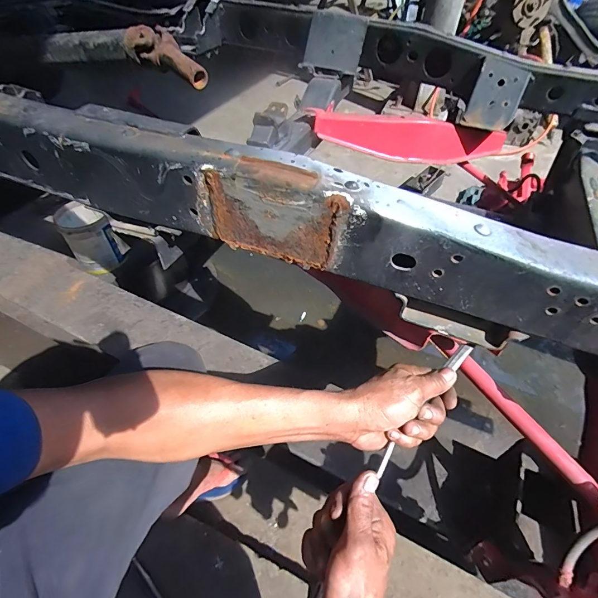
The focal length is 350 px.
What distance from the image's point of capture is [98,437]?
0.303 metres

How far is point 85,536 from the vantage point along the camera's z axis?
13.89 inches

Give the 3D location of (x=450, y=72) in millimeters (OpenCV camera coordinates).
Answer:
(357, -535, 836)

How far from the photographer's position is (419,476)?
0.505 metres

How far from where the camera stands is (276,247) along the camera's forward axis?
0.404m

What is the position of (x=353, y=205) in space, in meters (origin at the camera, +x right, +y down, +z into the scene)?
(0.052, -0.089, 0.338)

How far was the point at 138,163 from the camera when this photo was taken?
376 millimetres

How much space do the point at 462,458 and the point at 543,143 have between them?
5.872 feet

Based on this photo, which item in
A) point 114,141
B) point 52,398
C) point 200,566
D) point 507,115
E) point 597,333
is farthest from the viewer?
point 507,115

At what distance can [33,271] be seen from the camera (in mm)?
758

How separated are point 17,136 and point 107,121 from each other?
118mm

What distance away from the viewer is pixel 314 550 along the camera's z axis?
32.7 centimetres

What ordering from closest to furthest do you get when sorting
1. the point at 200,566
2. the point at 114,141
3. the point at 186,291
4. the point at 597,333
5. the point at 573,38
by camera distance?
the point at 597,333, the point at 114,141, the point at 200,566, the point at 186,291, the point at 573,38

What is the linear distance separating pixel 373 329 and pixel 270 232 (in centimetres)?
77.5

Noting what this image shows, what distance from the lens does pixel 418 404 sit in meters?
0.343

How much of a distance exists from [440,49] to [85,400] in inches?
38.14

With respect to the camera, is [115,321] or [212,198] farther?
[115,321]

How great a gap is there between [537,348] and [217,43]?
4.116ft

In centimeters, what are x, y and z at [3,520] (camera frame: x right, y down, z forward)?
(-26.6, 20.0, 31.9)

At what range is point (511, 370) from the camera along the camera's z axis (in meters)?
1.060

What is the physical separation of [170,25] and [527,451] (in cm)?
124.6

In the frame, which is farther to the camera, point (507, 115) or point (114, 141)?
point (507, 115)

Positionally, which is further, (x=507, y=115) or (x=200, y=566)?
(x=507, y=115)
